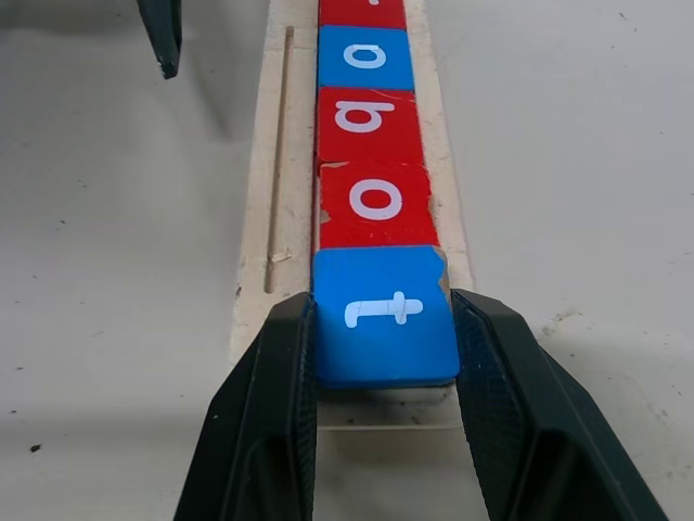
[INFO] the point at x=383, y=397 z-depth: 0.10 m
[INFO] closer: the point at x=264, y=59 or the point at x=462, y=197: the point at x=462, y=197
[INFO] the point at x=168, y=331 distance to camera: 0.10 m
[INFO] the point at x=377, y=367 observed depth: 0.08 m
